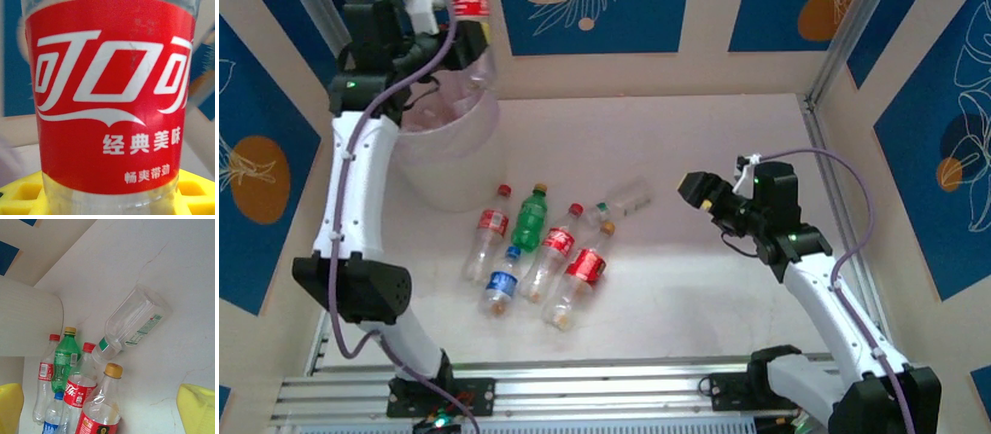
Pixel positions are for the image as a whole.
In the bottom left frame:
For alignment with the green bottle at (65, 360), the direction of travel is left.
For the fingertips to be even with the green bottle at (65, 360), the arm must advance 275 mm.
